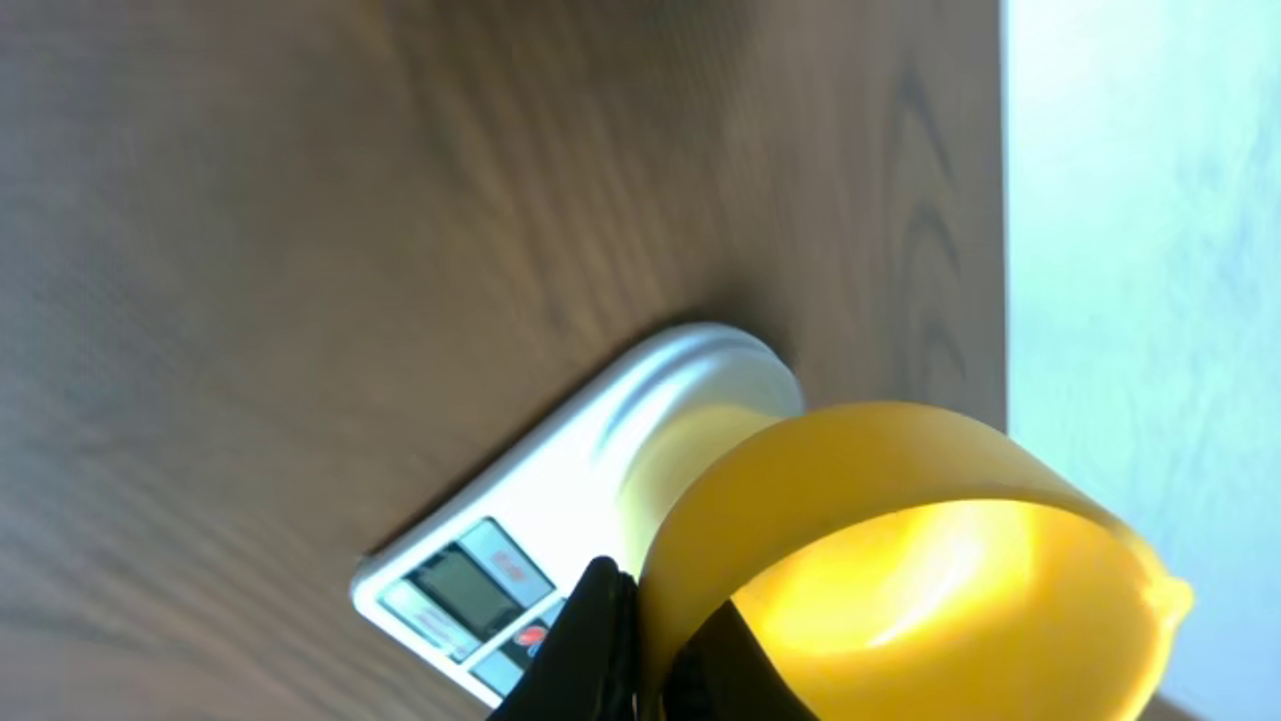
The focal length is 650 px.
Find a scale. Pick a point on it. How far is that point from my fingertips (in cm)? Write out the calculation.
Where the fingertips would meet: at (638, 592), depth ≈ 9.5 cm
Scale: at (465, 587), depth ≈ 27.8 cm
Forward = object depth - fingertip depth = 27.8 - 9.5 = 18.3 cm
Right of the fingertips ≈ -7.6 cm
Down from the fingertips ≈ 6.3 cm
Distance = √(forward² + right² + down²) = √(18.3² + (-7.6)² + 6.3²) = 20.8 cm
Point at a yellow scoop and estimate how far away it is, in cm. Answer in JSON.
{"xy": [949, 593], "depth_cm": 10.5}
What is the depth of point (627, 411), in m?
0.281
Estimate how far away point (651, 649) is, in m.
0.072
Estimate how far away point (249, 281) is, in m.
0.201
